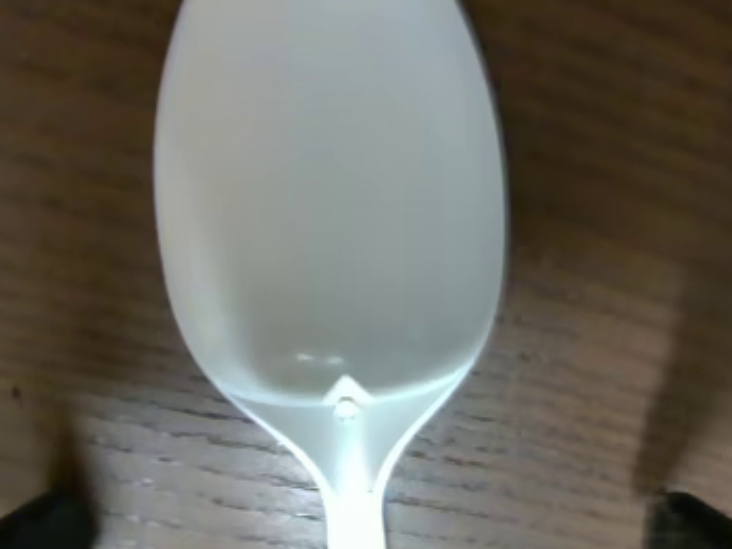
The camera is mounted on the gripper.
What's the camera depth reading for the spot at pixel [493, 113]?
7.1 centimetres

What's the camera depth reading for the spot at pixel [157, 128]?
6.9 centimetres

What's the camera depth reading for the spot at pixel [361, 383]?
8.5 centimetres

